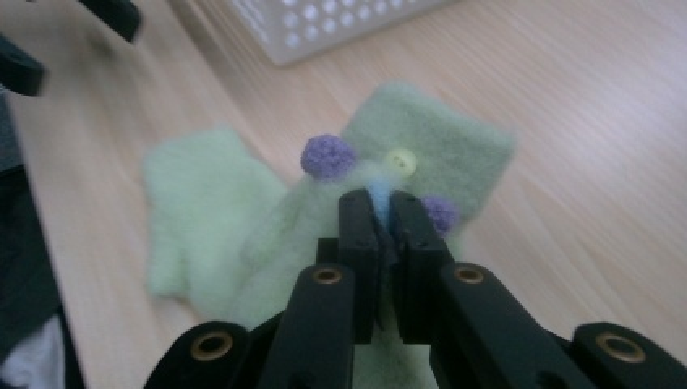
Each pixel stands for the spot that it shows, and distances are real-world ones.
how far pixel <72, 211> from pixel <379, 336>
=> 20 centimetres.
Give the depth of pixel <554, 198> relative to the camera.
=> 22 centimetres.
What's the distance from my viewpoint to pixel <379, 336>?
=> 9 centimetres.
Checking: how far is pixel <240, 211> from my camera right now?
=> 19 centimetres.
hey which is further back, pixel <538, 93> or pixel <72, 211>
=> Pixel <538, 93>.
